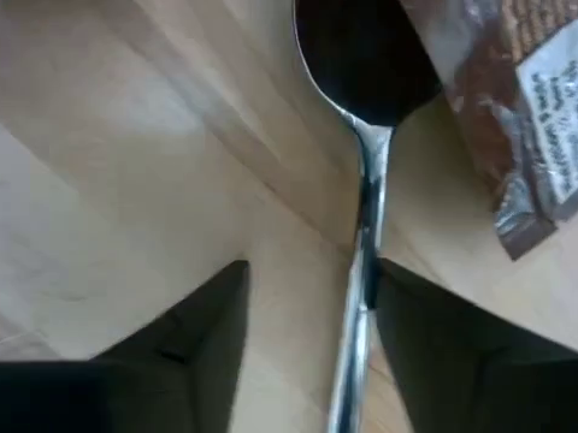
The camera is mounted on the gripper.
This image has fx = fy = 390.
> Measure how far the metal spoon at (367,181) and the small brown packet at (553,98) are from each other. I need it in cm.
Somewhere around 4.1 centimetres.
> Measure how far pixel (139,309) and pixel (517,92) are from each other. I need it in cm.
Somewhere around 10.4 centimetres.
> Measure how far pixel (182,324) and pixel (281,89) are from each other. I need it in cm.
Somewhere around 5.4 centimetres.
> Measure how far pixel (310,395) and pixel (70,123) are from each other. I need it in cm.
Somewhere around 10.1 centimetres.
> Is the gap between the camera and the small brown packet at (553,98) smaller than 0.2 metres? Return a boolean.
True
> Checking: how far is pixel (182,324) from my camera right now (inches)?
It's 2.7 inches away.
